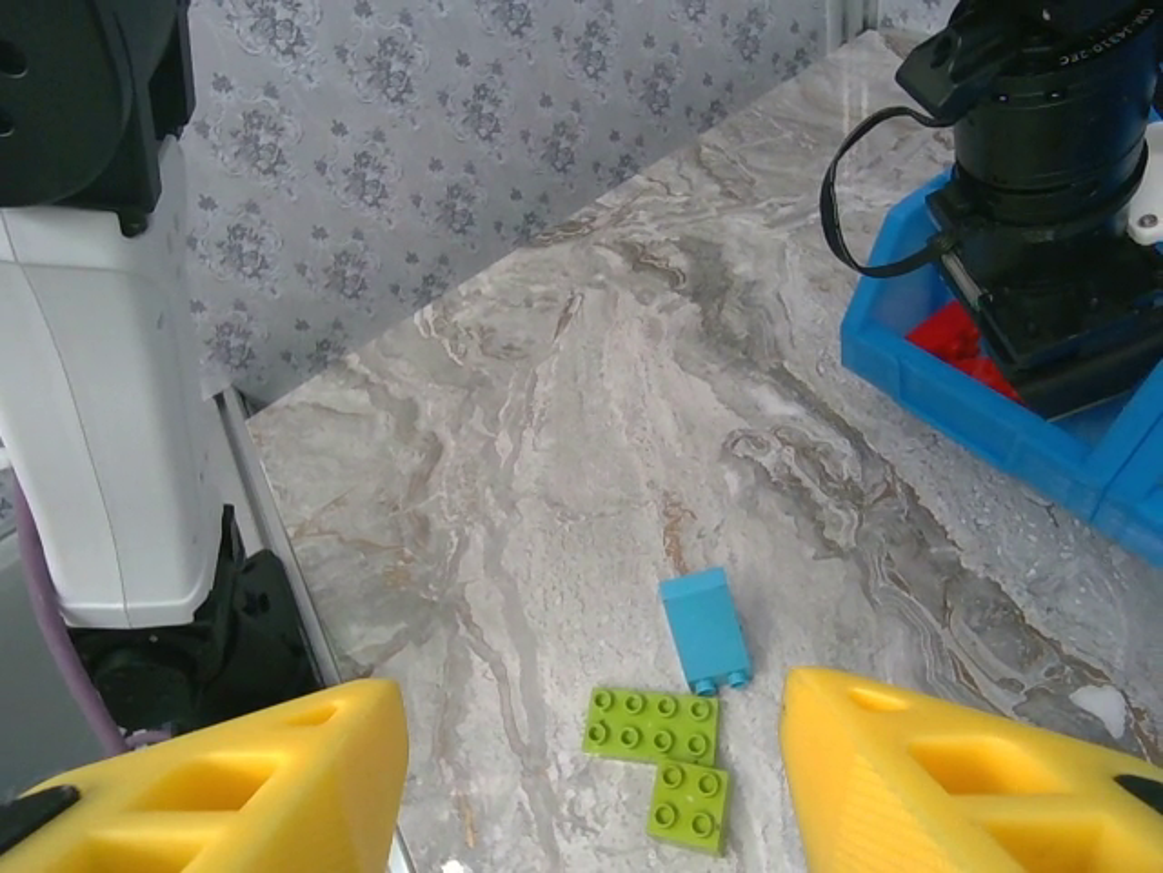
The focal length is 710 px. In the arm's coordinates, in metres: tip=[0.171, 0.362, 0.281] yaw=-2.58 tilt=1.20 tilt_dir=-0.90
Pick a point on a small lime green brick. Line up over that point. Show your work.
Small lime green brick: pixel (687, 804)
Spot straight below the gripper: below the image
Error right in the image ≈ -0.025 m
Error up in the image ≈ 0.051 m
Image right, in the arm's axes = (cos(yaw), sin(yaw)) = (cos(-2.58), sin(-2.58)) = (-0.846, -0.533)
Image up, in the arm's axes = (-sin(yaw), cos(yaw)) = (0.533, -0.846)
Move = error right × image right + error up × image up = -0.025 × (-0.846, -0.533) + 0.051 × (0.533, -0.846) = (0.048, -0.030) m
New position = tip + move = (0.171, 0.362) + (0.048, -0.030) = (0.219, 0.332) m
Distance to move = √(0.048² + (-0.030)²) = 0.057 m
Lined up before moving (within 0.02 m)? 0.057 ≥ 0.02, so no
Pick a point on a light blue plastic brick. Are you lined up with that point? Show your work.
Light blue plastic brick: pixel (696, 601)
Spot straight below the gripper: below the image
Error right in the image ≈ -0.006 m
Error up in the image ≈ 0.131 m
Image right, in the arm's axes = (cos(yaw), sin(yaw)) = (cos(-2.58), sin(-2.58)) = (-0.846, -0.533)
Image up, in the arm's axes = (-sin(yaw), cos(yaw)) = (0.533, -0.846)
Move = error right × image right + error up × image up = -0.006 × (-0.846, -0.533) + 0.131 × (0.533, -0.846) = (0.075, -0.108) m
New position = tip + move = (0.171, 0.362) + (0.075, -0.108) = (0.246, 0.254) m
Distance to move = √(0.075² + (-0.108)²) = 0.131 m
Lined up (within 0.02 m)? 0.131 ≥ 0.02, so no
